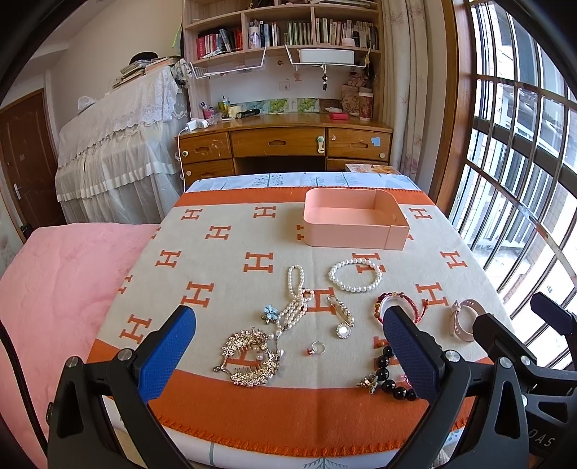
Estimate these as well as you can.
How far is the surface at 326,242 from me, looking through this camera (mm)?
360
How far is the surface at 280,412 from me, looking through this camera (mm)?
177
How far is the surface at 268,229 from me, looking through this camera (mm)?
413
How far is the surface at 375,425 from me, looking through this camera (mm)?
153
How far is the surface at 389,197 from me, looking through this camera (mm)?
403
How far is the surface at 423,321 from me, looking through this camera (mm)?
241
